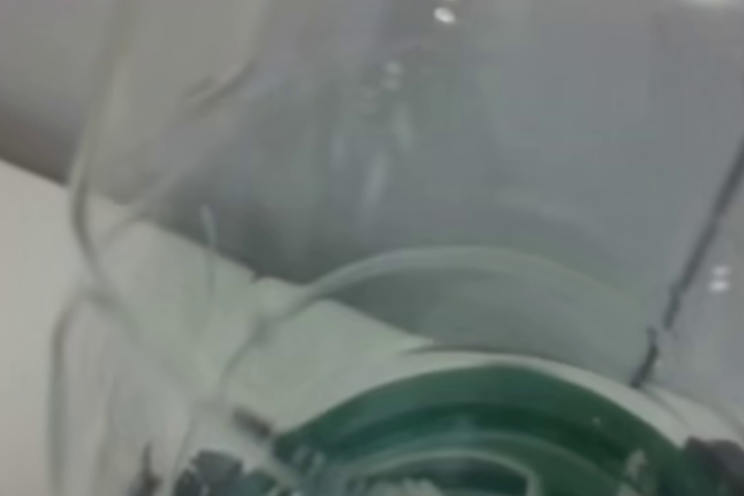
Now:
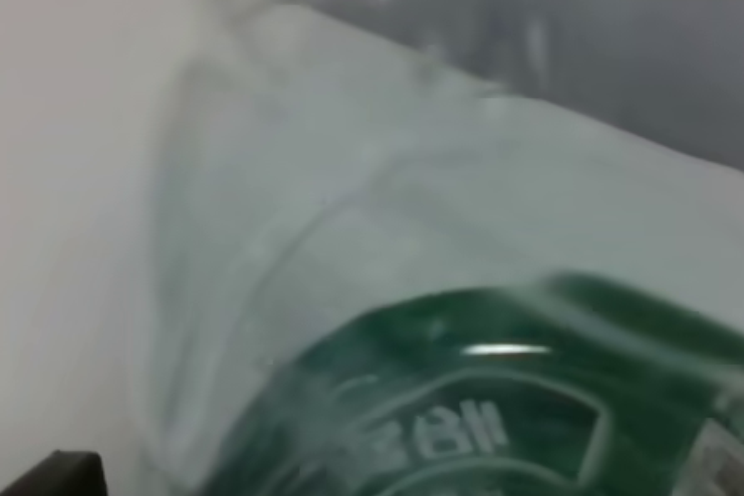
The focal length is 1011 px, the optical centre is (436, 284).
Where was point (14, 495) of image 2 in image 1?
on the gripper
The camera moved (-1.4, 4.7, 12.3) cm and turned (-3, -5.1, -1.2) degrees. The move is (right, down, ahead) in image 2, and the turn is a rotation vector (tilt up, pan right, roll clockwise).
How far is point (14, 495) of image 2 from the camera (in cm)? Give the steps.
Match in image 1: it moves with the camera, so can't triangulate
Depth by eye ≈ 10.3 cm
